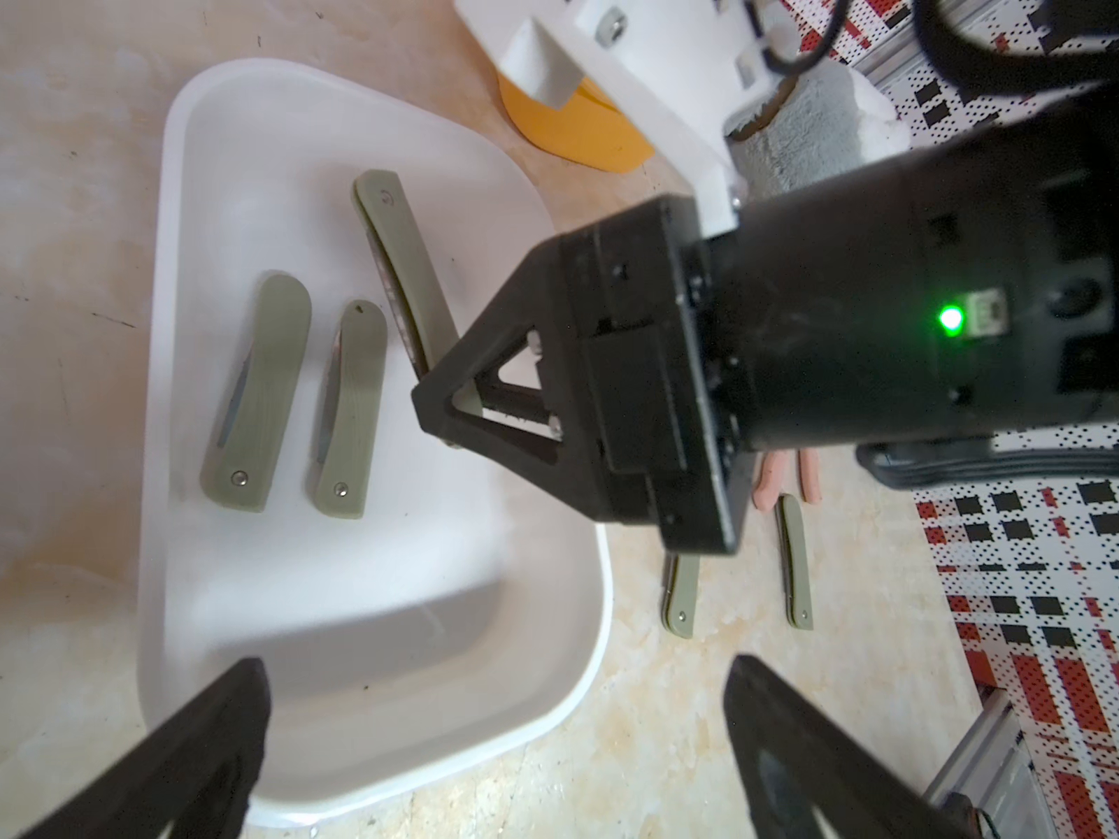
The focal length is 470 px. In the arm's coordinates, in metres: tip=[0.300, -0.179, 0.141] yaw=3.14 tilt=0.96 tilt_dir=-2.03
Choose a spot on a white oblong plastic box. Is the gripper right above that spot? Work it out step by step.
White oblong plastic box: at (369, 581)
Where the gripper would land: (331, 641)
Gap right in the image ≈ 0.014 m
Gap up in the image ≈ 0.023 m
Image right, in the arm's axes = (cos(yaw), sin(yaw)) = (cos(3.14), sin(3.14)) = (-1.000, 0.002)
Image up, in the arm's axes = (-sin(yaw), cos(yaw)) = (-0.002, -1.000)
Move = gap right · image right + gap up · image up = 0.014 · (-1.000, 0.002) + 0.023 · (-0.002, -1.000) = (-0.014, -0.023) m
Target = tip + move = (0.300, -0.179) + (-0.014, -0.023) = (0.286, -0.202) m
Length of the move = √((-0.014)² + (-0.023)²) = 0.027 m
Lined up (within 0.02 m)? 0.027 ≥ 0.02, so no
